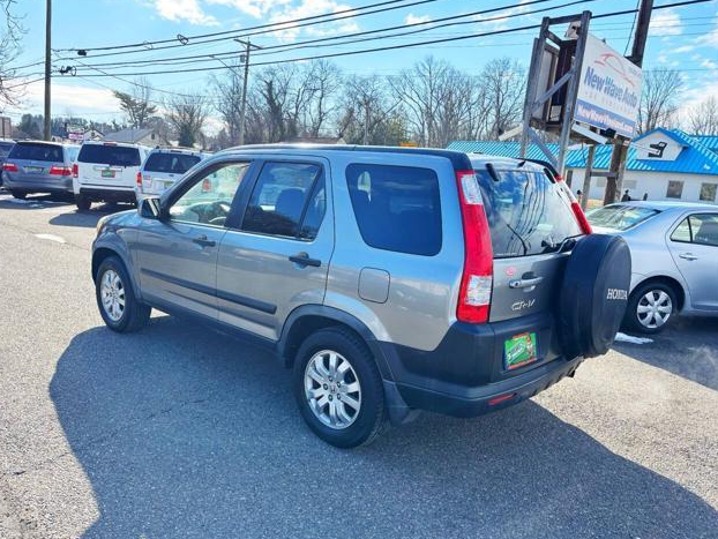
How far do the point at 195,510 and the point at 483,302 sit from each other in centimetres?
181

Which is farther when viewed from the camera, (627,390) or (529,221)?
(627,390)

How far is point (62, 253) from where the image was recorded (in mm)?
8850

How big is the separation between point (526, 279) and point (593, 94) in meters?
6.93

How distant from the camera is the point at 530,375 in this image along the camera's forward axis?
308 centimetres

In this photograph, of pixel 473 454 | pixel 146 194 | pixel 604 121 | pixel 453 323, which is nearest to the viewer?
pixel 453 323

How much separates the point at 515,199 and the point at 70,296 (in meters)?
5.54

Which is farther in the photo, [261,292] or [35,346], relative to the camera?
[35,346]

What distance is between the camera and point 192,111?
72746 mm

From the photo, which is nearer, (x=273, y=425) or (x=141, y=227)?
(x=273, y=425)

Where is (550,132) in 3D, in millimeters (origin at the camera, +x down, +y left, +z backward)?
(-2507, -3485, -9691)

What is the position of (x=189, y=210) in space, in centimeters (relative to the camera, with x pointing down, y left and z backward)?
(-49, 142, -443)

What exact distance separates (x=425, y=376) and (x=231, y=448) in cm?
130

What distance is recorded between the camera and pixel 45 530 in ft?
8.08

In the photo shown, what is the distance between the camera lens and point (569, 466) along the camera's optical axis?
331 centimetres

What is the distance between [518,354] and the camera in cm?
299

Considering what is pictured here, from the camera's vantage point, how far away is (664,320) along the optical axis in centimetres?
626

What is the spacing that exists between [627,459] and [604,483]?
40 centimetres

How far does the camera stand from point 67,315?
567 centimetres

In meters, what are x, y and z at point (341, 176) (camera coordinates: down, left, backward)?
(-0.59, 0.11, -3.33)

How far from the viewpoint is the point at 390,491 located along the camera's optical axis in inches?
116

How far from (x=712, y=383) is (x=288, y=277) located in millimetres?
4098

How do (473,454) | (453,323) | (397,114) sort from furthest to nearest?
1. (397,114)
2. (473,454)
3. (453,323)
